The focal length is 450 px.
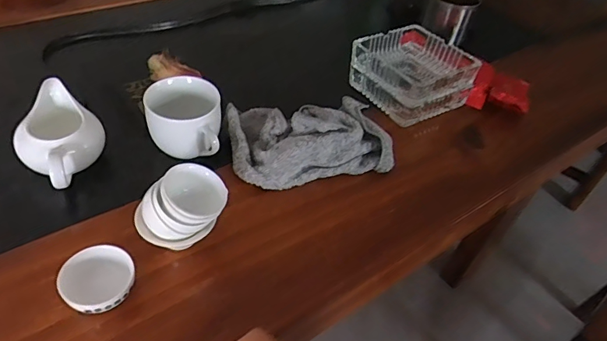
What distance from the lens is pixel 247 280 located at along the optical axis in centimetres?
38.9

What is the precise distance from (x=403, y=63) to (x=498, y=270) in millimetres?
883

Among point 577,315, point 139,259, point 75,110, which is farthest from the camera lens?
point 577,315

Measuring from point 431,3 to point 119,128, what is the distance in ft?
1.690

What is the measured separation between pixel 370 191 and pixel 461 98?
0.212 m

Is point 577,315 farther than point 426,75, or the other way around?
point 577,315

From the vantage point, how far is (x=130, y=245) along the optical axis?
39.7cm

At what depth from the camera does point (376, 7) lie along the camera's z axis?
0.886 meters

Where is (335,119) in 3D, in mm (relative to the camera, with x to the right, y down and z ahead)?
(35, -56, 489)

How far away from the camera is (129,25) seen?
2.232 ft

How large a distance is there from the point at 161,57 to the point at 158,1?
224mm

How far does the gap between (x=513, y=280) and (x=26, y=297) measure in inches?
48.96

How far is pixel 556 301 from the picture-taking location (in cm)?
127.1

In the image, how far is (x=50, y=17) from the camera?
2.166 ft

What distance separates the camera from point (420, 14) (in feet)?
2.481

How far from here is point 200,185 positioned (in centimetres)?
38.1

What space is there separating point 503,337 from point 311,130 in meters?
0.983

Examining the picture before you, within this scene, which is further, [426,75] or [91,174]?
[426,75]

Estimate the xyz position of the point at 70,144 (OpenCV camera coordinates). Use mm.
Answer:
(-222, -25, 425)

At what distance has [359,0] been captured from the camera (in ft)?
3.066

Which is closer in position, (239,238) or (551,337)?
(239,238)

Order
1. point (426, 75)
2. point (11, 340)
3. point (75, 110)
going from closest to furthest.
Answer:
point (11, 340) → point (75, 110) → point (426, 75)

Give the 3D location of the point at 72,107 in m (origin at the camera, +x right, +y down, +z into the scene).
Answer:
(-0.230, -0.063, 0.444)
